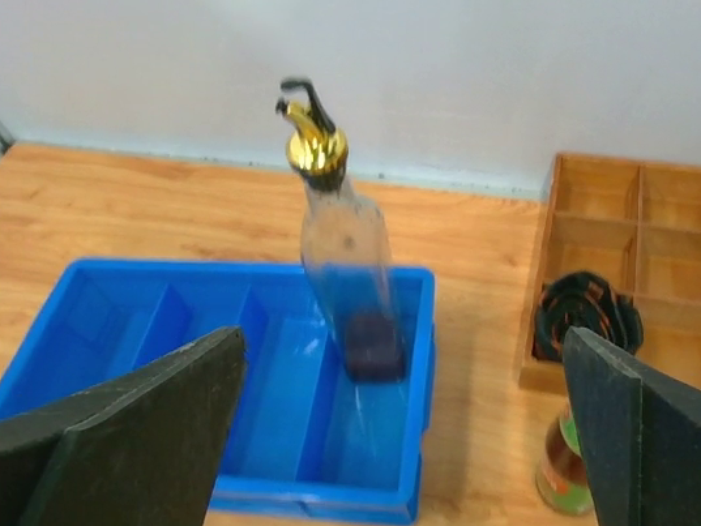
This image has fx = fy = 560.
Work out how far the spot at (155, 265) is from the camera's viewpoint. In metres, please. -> Somewhere near 0.540 metres.
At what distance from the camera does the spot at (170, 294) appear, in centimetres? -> Estimated at 55.7 centimetres.
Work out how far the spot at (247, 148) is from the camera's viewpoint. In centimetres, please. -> 73.9 centimetres or so.
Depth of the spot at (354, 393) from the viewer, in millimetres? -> About 511 millimetres from the camera.
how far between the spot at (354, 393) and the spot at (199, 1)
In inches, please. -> Close to 16.4 inches.
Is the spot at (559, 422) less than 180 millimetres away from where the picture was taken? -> No
